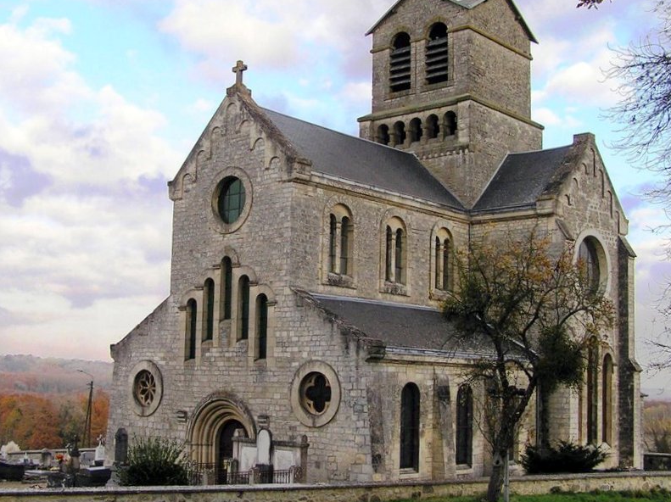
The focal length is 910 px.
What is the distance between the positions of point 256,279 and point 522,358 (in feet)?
28.9

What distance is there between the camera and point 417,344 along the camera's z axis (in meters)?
26.1

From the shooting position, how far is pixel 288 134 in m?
29.7

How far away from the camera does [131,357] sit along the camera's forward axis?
31307mm

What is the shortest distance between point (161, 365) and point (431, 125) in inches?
587

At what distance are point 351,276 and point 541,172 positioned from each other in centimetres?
999

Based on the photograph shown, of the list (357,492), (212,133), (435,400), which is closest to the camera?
(357,492)

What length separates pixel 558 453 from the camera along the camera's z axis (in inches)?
1063

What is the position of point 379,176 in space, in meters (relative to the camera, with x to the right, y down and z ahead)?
(1.51, -2.55, 31.35)

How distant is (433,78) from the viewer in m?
37.9

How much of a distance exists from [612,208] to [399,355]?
14.6 metres

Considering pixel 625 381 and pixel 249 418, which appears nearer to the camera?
pixel 249 418

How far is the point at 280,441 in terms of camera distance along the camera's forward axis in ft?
84.4

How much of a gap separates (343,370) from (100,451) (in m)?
13.0

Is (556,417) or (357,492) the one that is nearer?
(357,492)

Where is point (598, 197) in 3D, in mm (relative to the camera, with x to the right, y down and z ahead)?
(9861, -2019, 34468)

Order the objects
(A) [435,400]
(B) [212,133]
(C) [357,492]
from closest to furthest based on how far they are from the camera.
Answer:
(C) [357,492], (A) [435,400], (B) [212,133]

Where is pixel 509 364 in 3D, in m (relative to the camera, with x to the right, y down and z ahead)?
(5.36, 3.50, 28.21)

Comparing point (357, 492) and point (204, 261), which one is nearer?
point (357, 492)

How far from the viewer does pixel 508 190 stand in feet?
113

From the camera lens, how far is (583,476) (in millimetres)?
25014

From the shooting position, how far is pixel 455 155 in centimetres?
3560

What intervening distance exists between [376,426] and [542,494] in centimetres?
461
